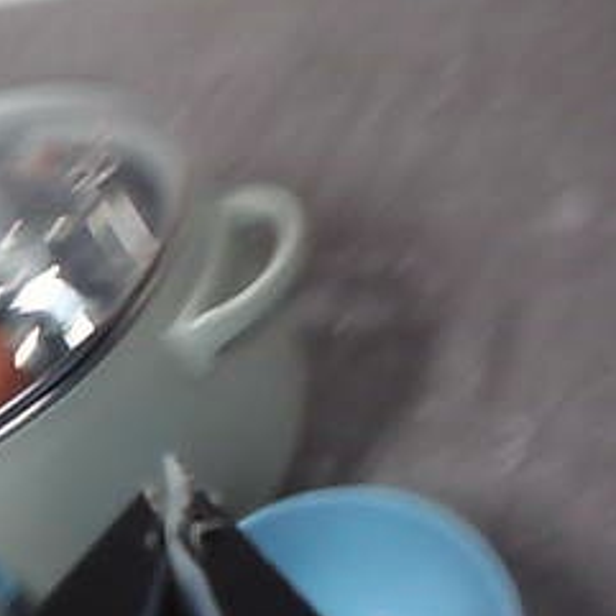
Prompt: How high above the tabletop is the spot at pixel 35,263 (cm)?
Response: 7.3

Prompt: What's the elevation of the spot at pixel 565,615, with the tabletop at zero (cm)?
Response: 0.0

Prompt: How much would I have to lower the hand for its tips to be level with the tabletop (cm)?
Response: 25.3

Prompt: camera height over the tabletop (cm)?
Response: 35.1

